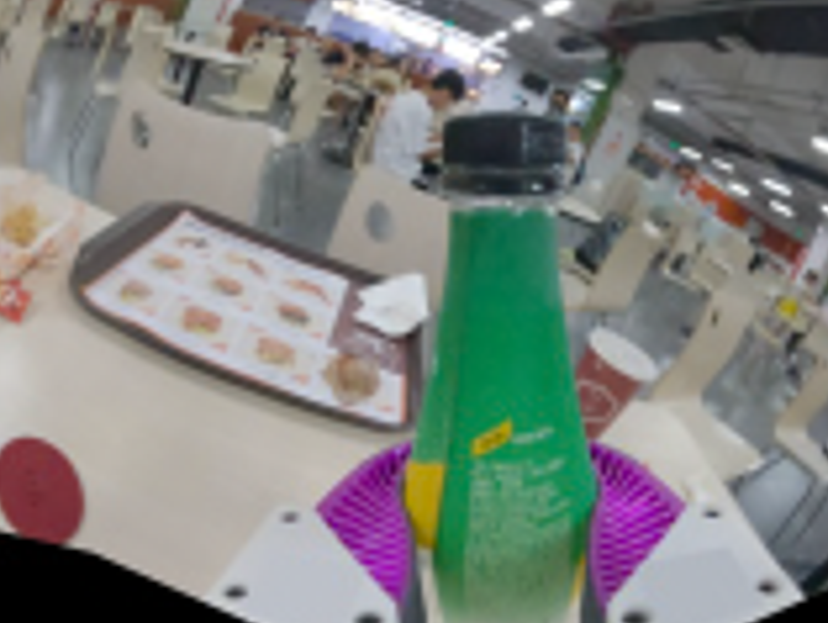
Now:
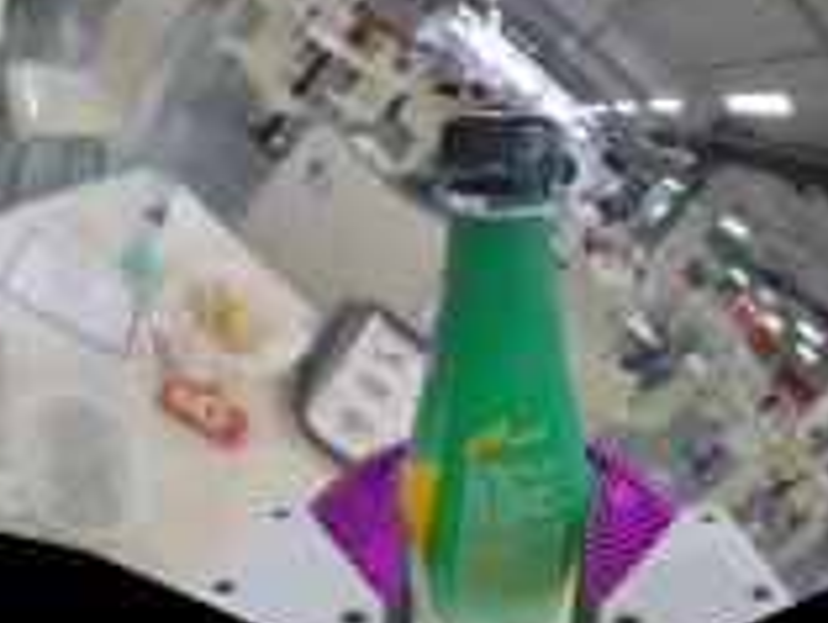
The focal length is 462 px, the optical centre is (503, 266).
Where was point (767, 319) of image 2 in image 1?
[732, 187]
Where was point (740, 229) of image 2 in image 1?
[674, 106]
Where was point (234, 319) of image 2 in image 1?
[28, 226]
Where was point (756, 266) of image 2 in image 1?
[704, 139]
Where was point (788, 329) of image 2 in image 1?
[756, 191]
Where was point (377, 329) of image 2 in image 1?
[185, 225]
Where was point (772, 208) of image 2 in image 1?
[698, 76]
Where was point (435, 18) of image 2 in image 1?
[318, 6]
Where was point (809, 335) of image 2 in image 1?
[777, 189]
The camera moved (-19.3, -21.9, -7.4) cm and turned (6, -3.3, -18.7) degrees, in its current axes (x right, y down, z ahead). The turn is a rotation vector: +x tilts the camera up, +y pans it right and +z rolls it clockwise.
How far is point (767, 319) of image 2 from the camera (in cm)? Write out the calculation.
Match in image 1: (732, 187)
Lens distortion: too large to triangulate
Depth ≈ 713.3 cm
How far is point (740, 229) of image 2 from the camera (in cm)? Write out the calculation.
Match in image 1: (674, 106)
Lens distortion: too large to triangulate
Depth ≈ 690.5 cm
